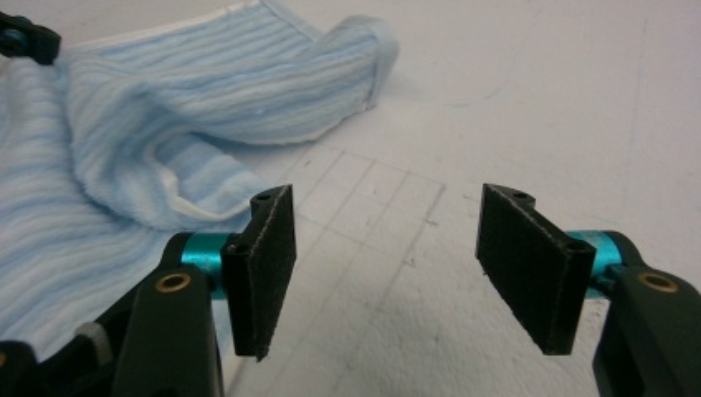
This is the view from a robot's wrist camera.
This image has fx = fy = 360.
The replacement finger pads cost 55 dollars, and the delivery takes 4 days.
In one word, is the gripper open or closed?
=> Open
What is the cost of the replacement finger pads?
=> The replacement finger pads cost 55 dollars.
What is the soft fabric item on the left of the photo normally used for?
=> It is normally used for drying or wiping things.
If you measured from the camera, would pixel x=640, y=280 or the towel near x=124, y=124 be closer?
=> Pixel x=640, y=280
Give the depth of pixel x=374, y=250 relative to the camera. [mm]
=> 158 mm
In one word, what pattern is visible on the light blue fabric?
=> Striped
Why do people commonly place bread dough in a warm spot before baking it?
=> They do so because warmth helps the yeast make the dough rise.
